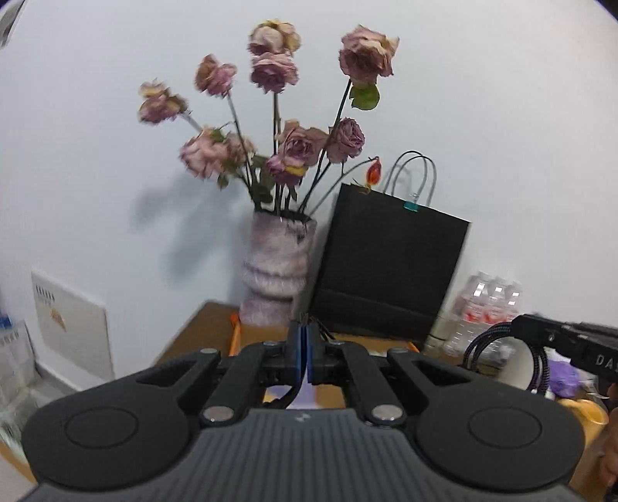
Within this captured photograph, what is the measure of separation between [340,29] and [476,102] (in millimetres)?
352

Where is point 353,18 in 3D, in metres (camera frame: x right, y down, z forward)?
(0.110, -0.547, 0.481)

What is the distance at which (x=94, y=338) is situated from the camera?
2.452ft

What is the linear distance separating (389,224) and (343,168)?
159 millimetres

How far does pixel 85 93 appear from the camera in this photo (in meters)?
0.55

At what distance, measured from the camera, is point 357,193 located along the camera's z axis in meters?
0.50

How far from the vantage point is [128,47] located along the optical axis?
511 mm

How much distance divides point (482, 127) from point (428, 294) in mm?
414

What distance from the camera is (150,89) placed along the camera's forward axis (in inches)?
13.72

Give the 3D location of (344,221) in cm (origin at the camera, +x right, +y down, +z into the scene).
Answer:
(7.1, -6.6, 51.0)

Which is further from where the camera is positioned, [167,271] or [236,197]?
[167,271]

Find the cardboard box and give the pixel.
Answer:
[247, 336]

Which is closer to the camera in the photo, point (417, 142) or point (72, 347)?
point (417, 142)

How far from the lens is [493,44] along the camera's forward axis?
45.9 centimetres

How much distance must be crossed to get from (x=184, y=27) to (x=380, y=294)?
2.576ft

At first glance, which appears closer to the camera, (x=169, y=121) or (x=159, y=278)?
(x=169, y=121)

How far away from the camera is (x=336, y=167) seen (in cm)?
57.9

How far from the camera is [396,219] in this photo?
0.51m
